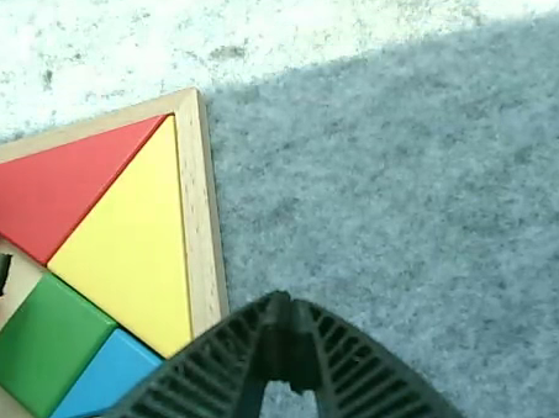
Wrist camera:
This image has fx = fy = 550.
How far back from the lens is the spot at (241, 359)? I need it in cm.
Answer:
10.7
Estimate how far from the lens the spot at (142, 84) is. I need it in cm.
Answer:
23.0
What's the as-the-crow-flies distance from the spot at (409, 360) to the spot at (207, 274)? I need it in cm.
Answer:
6.6
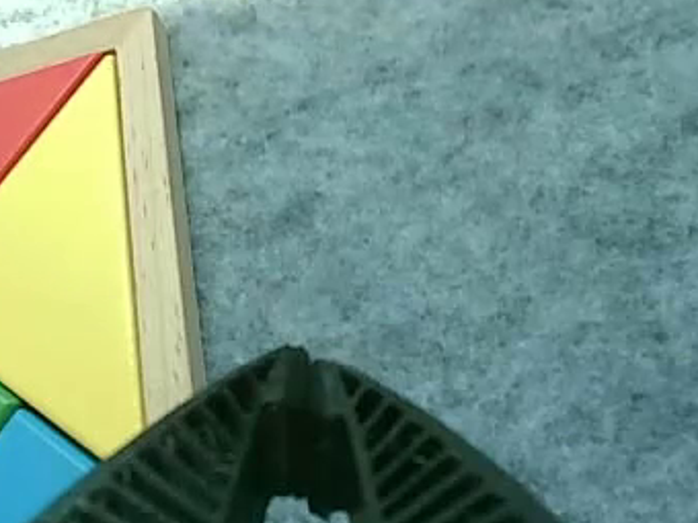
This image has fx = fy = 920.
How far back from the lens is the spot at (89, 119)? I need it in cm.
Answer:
19.7
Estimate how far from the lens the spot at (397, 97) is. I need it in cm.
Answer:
19.1
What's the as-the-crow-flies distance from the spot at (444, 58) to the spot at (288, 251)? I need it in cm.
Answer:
5.2
